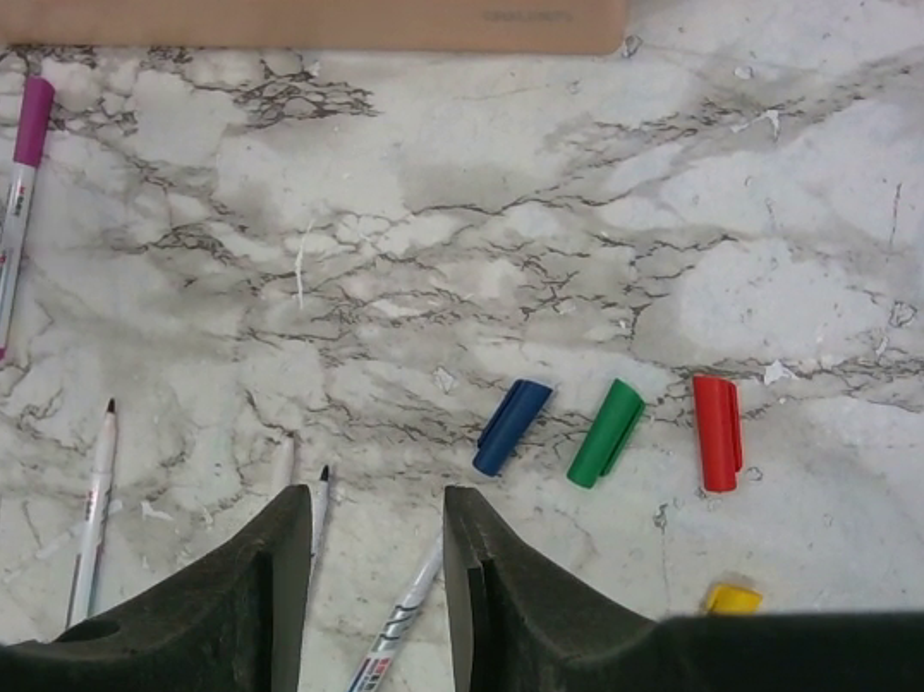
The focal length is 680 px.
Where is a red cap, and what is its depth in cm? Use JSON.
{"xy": [717, 395], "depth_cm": 23.5}
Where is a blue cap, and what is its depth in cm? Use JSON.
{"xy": [526, 399], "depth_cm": 25.8}
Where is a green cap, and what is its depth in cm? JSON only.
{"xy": [608, 433], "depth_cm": 24.9}
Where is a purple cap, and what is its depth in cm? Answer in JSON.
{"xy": [36, 90], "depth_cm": 32.8}
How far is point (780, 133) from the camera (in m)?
0.24
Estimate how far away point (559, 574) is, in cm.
9.3
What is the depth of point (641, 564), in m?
0.26
